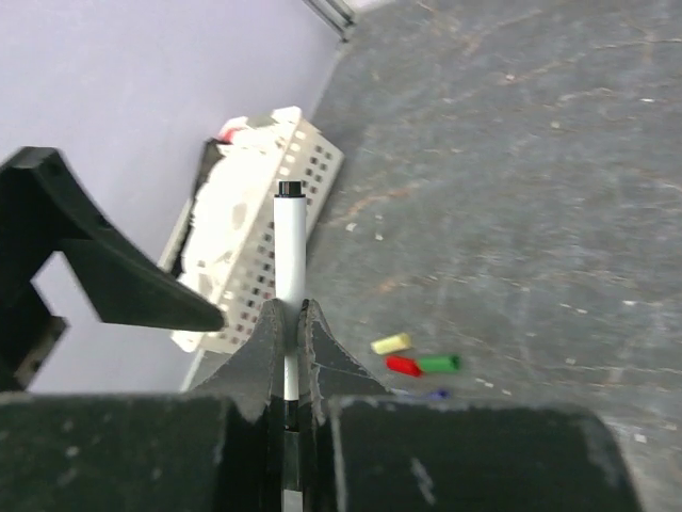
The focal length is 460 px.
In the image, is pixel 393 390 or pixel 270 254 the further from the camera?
pixel 270 254

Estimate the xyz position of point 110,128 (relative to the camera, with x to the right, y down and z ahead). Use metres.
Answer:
(-0.299, -0.165, 0.571)

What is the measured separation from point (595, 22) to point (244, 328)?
427mm

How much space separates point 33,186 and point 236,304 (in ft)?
1.02

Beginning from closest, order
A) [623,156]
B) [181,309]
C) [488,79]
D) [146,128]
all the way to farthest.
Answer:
1. [181,309]
2. [623,156]
3. [488,79]
4. [146,128]

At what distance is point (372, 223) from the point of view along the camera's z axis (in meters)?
0.48

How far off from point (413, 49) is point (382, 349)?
0.36 meters

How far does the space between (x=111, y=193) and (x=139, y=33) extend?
0.687 feet

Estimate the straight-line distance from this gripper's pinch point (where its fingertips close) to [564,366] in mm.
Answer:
223

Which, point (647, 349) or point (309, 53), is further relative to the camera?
point (309, 53)

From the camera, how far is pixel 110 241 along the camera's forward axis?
0.22 meters

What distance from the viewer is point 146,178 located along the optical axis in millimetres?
612

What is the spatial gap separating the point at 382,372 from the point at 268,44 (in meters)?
0.53

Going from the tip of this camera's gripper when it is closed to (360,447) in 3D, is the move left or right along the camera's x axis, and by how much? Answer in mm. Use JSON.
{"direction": "right", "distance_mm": 17}

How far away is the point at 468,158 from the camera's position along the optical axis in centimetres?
42.4

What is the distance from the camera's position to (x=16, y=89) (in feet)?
1.64

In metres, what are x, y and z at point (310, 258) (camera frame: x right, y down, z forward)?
(-0.036, 0.003, 0.531)

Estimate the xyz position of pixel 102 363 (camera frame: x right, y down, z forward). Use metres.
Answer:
(-0.337, 0.152, 0.622)

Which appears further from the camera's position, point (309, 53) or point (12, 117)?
point (309, 53)

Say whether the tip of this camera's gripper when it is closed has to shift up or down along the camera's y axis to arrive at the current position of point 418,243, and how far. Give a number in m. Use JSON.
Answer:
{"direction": "up", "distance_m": 0.028}

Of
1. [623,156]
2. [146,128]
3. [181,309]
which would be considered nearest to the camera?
[181,309]

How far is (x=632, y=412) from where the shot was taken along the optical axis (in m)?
0.27

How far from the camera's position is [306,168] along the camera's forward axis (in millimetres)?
522

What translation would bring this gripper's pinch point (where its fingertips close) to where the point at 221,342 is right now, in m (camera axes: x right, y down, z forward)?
(-0.116, 0.078, 0.345)

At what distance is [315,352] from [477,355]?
27.2cm

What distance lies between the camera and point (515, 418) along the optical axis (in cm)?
3.5

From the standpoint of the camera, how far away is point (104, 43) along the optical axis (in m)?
0.55
